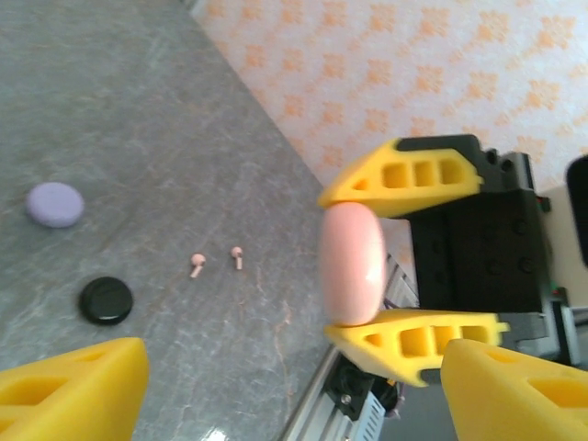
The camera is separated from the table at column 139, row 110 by 0.53 meters.
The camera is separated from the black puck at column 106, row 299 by 0.35 meters.
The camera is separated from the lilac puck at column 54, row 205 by 0.36 meters.
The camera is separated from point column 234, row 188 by 0.58 meters.
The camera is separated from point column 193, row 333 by 0.41 meters.
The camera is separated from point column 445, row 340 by 0.14 meters.
